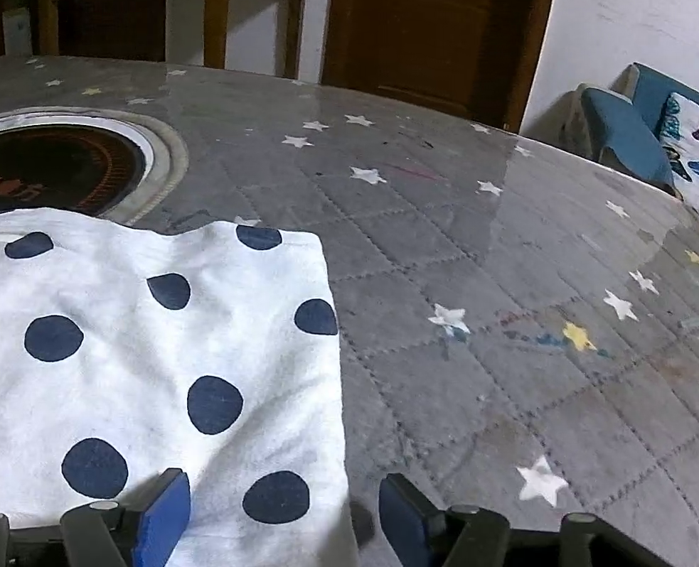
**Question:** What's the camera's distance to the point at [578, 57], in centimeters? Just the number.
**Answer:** 182.2

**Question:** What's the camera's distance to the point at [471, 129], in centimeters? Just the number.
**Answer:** 51.5

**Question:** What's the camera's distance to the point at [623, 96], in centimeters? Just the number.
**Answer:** 170.2

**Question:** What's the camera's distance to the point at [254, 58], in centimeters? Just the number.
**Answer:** 226.5

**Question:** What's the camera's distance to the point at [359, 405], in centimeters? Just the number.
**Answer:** 20.4

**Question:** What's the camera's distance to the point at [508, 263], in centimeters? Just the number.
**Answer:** 31.5

